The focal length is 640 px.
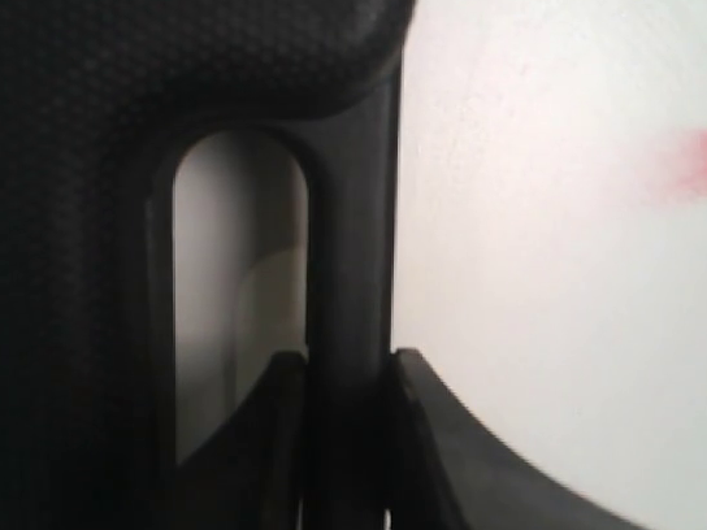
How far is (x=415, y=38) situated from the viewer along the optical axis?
0.13 metres

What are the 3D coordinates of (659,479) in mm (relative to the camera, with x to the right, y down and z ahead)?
(74, 52, 160)

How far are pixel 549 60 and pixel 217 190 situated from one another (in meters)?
0.07

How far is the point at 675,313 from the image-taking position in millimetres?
151

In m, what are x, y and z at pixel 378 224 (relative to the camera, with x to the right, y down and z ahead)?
(0.004, -0.006, 0.099)

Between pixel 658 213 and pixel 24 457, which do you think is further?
pixel 658 213

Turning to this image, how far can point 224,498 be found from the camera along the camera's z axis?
67mm

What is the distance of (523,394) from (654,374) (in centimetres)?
3.2

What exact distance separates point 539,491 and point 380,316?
0.04 metres

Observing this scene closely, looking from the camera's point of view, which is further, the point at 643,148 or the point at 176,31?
the point at 643,148

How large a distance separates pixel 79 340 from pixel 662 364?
12.8cm

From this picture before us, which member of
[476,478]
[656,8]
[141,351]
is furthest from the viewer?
[656,8]

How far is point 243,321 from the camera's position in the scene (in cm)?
13.3

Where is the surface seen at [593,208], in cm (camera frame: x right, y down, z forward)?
(5.2, -1.2, 14.2)

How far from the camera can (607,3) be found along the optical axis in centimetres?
13.2

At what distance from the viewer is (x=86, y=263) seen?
8.9 cm

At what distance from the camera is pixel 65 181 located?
3.36 inches

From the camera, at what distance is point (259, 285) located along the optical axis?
13.1cm

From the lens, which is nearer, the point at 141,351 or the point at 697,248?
the point at 141,351

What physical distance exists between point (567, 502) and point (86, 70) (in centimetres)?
7.7

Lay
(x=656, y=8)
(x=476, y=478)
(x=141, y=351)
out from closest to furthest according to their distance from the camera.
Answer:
(x=476, y=478) < (x=141, y=351) < (x=656, y=8)

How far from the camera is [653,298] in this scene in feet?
0.49

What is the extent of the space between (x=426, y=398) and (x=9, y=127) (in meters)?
0.07
